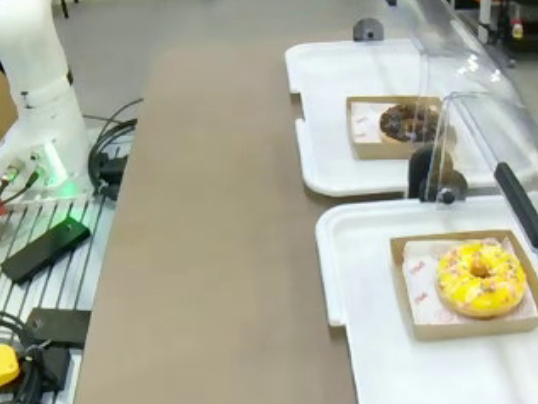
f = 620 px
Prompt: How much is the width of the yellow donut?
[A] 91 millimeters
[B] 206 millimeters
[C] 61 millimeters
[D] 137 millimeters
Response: [A] 91 millimeters

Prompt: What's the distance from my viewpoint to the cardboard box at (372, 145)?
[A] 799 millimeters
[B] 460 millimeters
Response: [A] 799 millimeters

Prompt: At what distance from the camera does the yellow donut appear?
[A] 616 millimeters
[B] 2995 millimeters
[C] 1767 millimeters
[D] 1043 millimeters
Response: [A] 616 millimeters

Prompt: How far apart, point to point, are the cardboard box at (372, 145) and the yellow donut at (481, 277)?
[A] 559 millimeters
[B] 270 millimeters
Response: [B] 270 millimeters

